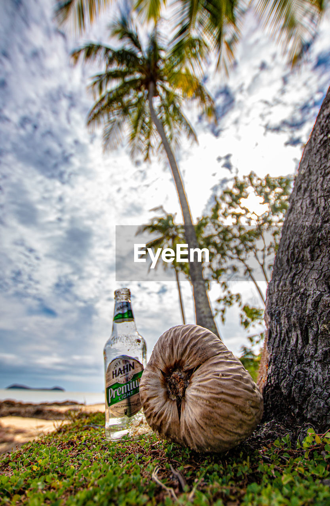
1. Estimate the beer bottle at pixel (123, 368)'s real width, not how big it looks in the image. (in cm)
That'd be about 6.1 cm.
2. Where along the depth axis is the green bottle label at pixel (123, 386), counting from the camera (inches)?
That's 20.0 in.
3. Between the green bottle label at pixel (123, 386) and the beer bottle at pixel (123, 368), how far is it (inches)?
roughly 1.0 in
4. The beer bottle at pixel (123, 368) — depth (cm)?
It's about 51.6 cm away.
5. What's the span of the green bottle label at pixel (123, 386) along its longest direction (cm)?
Somewhere around 9.6 cm.
